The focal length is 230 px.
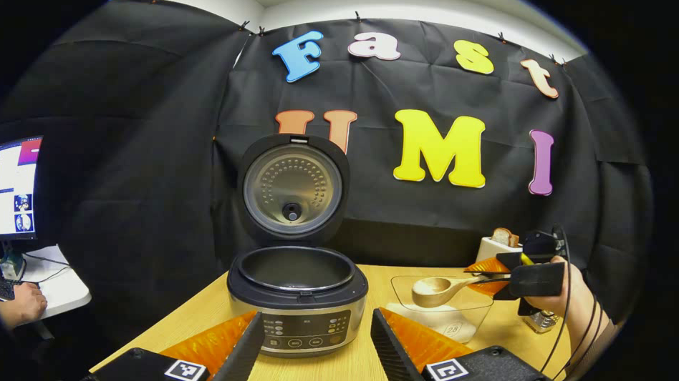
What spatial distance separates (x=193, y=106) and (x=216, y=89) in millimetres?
154

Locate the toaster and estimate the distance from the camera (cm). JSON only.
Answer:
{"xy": [494, 246], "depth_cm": 54.9}

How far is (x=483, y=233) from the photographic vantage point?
66.1cm

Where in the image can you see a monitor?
[6, 187]

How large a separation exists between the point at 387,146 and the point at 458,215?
35.2 cm

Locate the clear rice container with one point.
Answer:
(442,313)

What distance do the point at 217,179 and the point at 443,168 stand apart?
83.4 cm

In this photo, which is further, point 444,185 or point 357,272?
point 444,185

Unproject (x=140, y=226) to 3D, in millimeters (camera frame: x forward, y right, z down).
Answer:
(560, -699, 114)

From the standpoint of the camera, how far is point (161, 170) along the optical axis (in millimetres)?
639

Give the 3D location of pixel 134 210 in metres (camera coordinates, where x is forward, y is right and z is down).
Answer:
(0.545, -0.707, 0.047)

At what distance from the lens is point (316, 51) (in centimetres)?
83.0

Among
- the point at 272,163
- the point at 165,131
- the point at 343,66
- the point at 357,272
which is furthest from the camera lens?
the point at 343,66

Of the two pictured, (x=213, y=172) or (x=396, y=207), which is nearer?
(x=396, y=207)

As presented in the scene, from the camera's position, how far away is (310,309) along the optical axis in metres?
0.215

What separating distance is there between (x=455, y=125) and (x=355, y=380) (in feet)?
2.670

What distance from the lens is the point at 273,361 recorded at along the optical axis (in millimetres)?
222

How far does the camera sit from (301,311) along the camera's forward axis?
21.2 centimetres

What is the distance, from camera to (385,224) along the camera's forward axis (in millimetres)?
730

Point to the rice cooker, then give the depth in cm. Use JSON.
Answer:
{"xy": [297, 299], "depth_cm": 22.4}

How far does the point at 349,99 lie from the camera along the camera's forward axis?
799 millimetres
